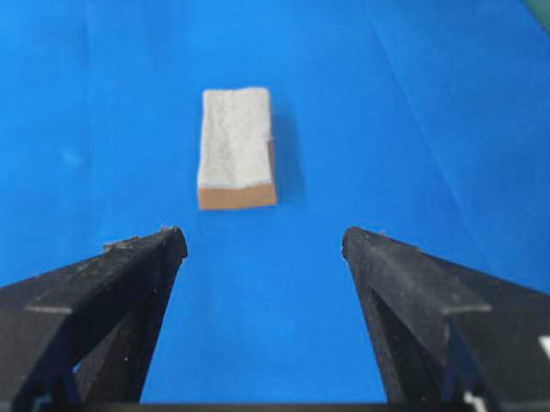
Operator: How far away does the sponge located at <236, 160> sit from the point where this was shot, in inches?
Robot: Its depth is about 16.7 inches.
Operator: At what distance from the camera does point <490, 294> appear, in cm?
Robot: Looks like 8.8 centimetres.
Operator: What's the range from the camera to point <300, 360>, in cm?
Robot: Close to 35.1 centimetres.
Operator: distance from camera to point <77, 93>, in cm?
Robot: Roughly 49.9 centimetres from the viewpoint.
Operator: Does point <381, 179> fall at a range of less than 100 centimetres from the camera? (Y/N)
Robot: Y
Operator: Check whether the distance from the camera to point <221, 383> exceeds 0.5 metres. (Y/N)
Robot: N
